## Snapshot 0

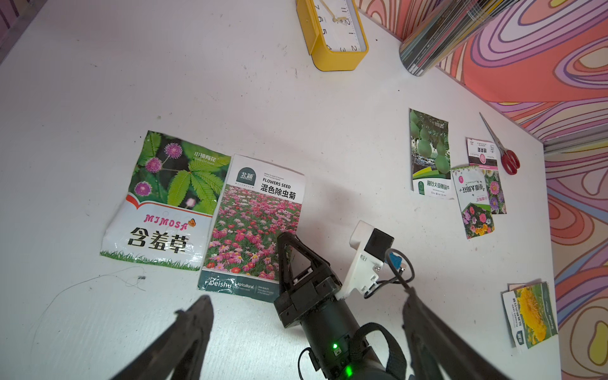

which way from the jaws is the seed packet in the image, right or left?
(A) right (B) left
B
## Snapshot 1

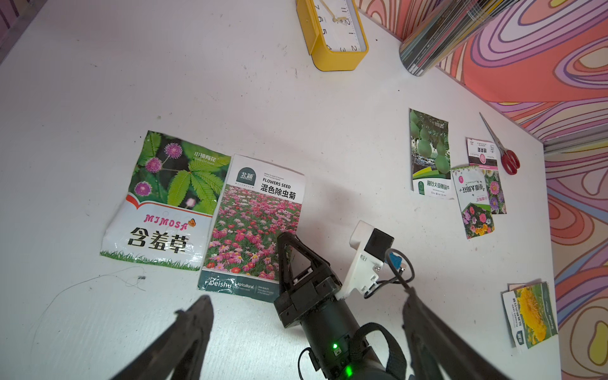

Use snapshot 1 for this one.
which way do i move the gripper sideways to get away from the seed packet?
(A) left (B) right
B
